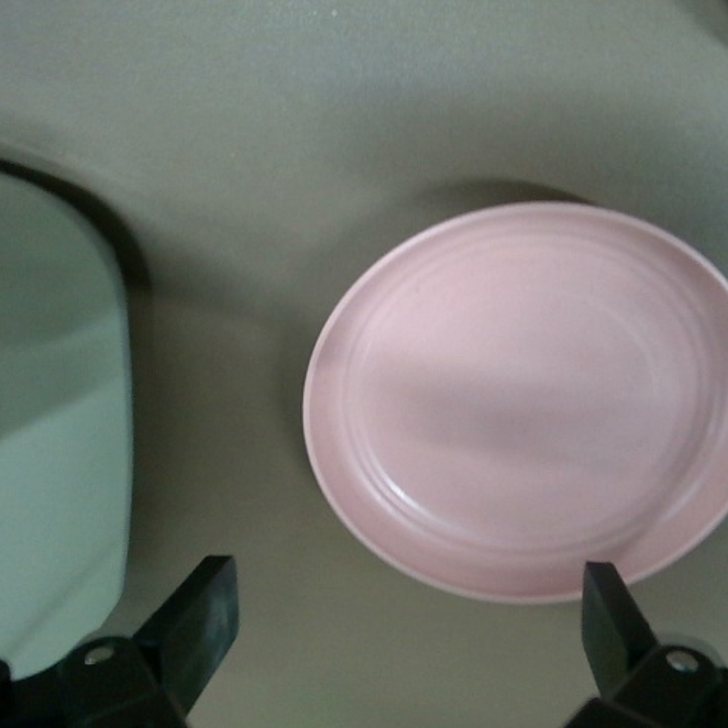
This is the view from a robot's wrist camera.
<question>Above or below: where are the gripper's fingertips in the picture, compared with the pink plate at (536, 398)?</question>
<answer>Below</answer>
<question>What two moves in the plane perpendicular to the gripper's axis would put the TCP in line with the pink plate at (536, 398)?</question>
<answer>Right 5.1 cm, up 4.0 cm</answer>
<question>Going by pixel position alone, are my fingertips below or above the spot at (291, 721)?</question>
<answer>Above</answer>
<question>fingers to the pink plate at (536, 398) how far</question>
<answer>About 13.0 cm</answer>
